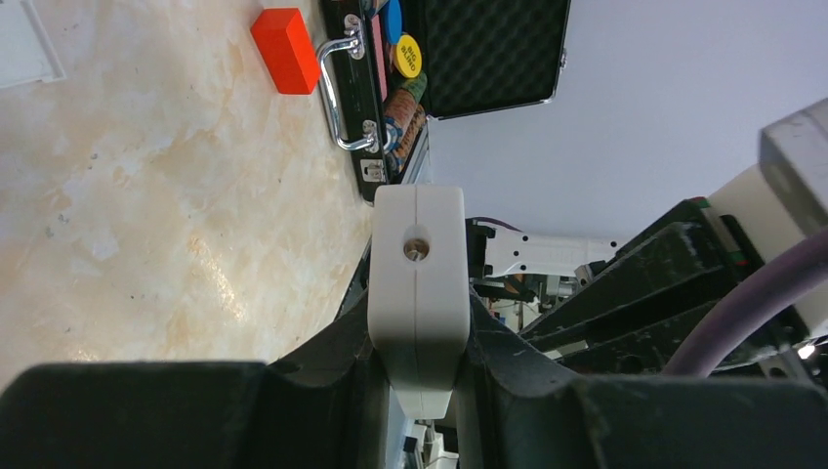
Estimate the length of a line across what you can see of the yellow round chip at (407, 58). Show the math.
Real span ≈ 5.2 cm
Endpoints: (407, 34), (407, 77)
Span in the image = 77 - 34 = 43 px
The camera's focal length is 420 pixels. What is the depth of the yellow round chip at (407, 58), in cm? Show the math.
Distance from the camera = focal length · real span / span in the image = 420 · 5.2 / 43 = 50.8 cm
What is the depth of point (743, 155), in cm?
73.2
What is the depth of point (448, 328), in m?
0.087
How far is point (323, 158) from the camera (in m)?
0.388
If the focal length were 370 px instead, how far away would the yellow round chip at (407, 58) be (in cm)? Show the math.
Distance from the camera = focal length · real span / span in the image = 370 · 5.2 / 43 = 44.7 cm
